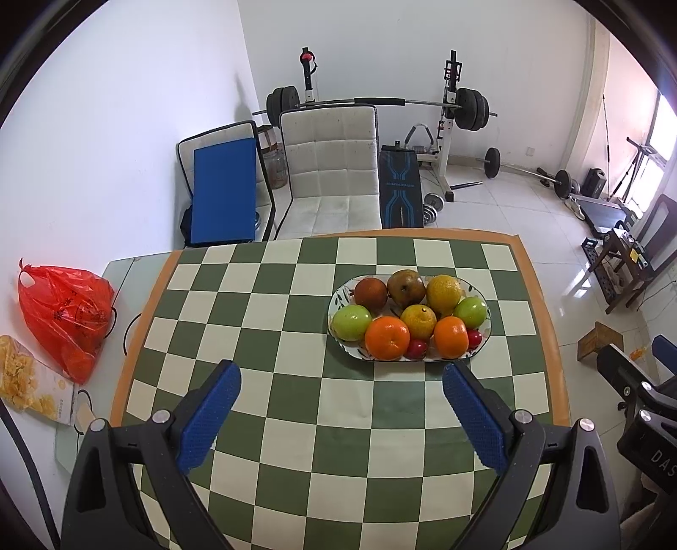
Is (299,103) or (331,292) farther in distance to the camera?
(299,103)

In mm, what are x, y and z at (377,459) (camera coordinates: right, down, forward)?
(53, 245, 309)

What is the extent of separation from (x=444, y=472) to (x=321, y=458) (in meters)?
0.183

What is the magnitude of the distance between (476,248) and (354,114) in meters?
0.733

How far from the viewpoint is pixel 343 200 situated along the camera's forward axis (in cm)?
112.3

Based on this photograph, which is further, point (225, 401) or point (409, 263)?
point (409, 263)

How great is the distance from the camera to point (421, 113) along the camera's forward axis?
5.564ft

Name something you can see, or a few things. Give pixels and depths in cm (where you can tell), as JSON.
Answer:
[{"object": "snack packet", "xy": [26, 391]}, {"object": "oval patterned plate", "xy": [339, 301]}, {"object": "red plastic bag", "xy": [67, 315]}, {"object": "white chair", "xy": [330, 169], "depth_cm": 105.4}]

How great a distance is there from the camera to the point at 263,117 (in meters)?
1.756

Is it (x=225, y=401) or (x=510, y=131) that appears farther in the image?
(x=510, y=131)

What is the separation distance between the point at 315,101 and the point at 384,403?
1885 mm

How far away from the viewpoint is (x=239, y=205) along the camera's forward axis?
95.9cm

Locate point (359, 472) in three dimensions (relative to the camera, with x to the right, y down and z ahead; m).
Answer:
(0.028, 0.262, 0.300)

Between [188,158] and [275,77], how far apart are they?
123.8 cm

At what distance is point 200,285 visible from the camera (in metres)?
0.515

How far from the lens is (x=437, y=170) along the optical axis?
191.4 cm

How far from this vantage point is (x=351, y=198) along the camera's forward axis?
3.700 feet

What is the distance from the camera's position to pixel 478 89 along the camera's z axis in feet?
4.766
